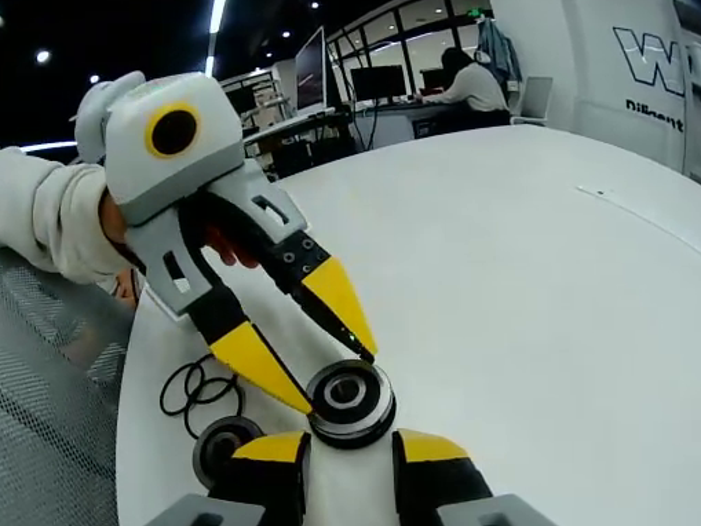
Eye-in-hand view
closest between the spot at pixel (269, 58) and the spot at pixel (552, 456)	spot at pixel (552, 456)
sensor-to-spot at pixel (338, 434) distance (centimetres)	11
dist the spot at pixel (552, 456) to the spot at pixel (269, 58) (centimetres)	616
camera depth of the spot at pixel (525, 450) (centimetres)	9
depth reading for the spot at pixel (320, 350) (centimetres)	17
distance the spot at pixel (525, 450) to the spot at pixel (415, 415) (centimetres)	6
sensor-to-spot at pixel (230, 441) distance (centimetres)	10
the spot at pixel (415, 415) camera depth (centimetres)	12
